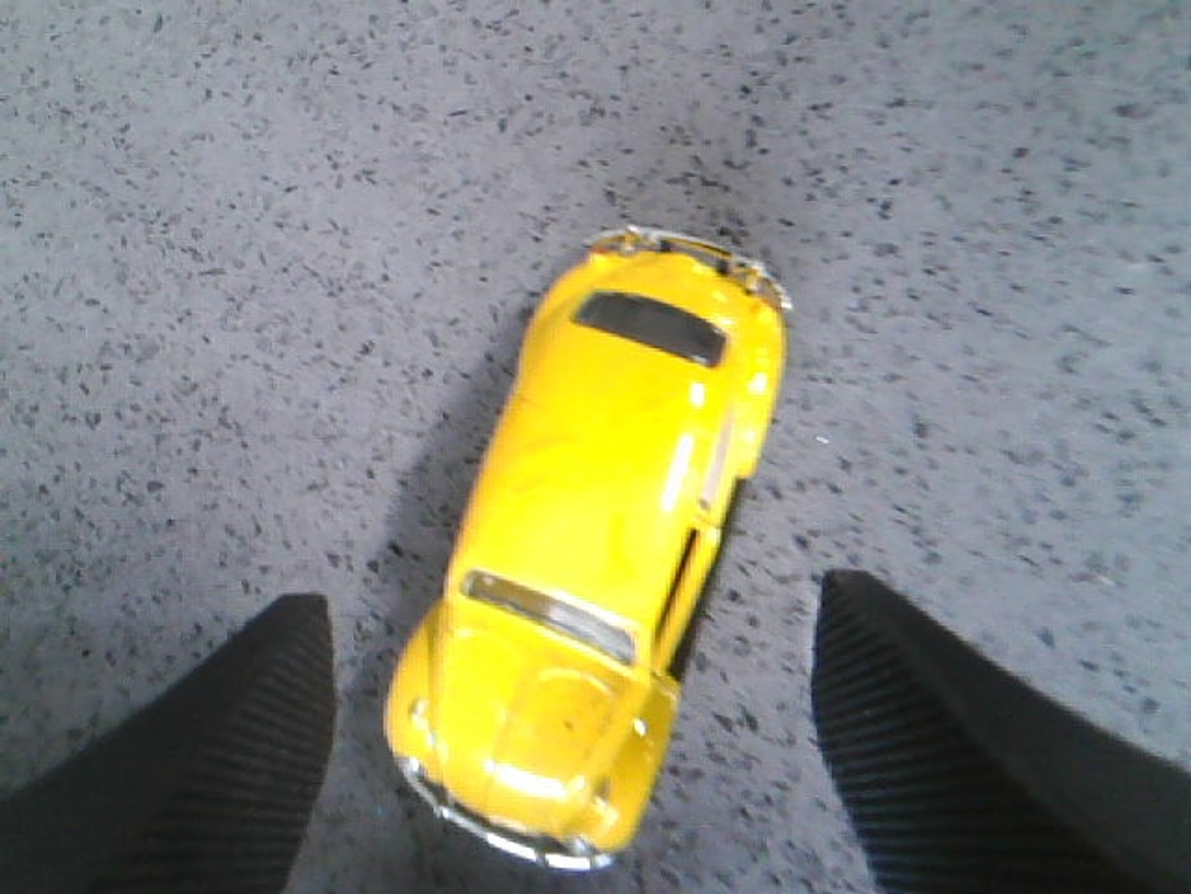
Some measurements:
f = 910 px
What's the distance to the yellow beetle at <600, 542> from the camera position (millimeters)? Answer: Looks like 149 millimeters.
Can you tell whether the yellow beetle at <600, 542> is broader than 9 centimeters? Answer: No
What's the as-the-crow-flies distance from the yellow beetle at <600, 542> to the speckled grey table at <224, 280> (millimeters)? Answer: I'd say 116 millimeters.
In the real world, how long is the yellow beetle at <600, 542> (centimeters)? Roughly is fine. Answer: Looks like 12 centimeters.
